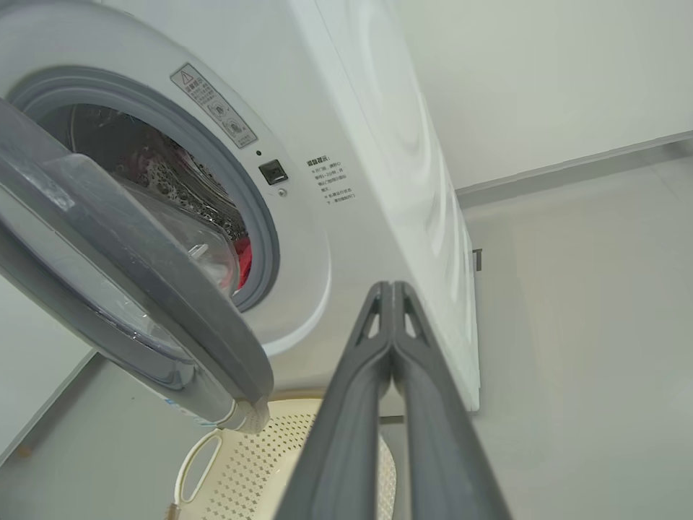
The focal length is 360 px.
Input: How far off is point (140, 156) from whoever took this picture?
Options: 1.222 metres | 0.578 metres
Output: 0.578 metres
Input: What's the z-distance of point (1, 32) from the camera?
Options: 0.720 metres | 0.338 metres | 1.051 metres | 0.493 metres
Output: 0.338 metres
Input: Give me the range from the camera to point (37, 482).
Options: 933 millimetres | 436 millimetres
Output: 933 millimetres
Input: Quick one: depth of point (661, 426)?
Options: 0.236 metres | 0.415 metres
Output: 0.415 metres
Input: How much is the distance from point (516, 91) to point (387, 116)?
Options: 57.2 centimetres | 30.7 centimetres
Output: 57.2 centimetres
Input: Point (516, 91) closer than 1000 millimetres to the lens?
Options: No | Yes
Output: Yes
